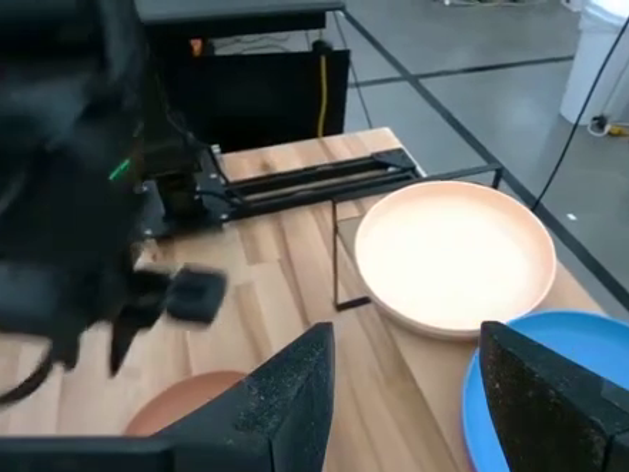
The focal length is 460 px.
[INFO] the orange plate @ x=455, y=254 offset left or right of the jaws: 80 mm right
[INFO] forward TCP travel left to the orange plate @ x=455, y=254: 360 mm
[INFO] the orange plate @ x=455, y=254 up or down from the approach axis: down
